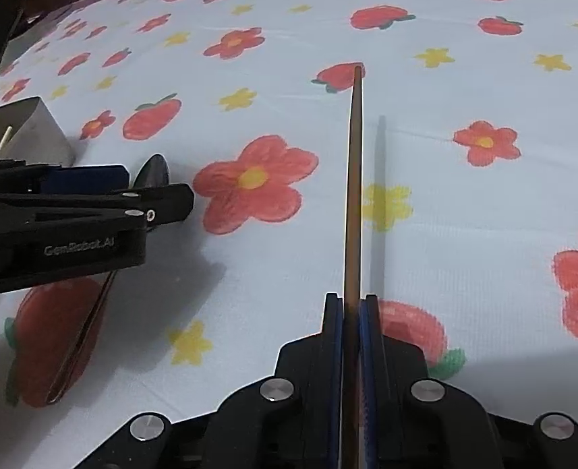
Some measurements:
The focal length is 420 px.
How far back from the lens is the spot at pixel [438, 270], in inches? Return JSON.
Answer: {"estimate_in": 6.2}
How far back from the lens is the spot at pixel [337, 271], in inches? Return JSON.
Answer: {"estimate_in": 6.7}
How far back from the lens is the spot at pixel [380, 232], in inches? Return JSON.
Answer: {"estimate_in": 6.9}
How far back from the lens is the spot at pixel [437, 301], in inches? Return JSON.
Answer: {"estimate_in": 5.9}
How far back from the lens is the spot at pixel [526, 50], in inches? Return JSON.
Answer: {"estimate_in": 9.1}
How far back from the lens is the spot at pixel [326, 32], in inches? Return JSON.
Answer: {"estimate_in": 12.1}
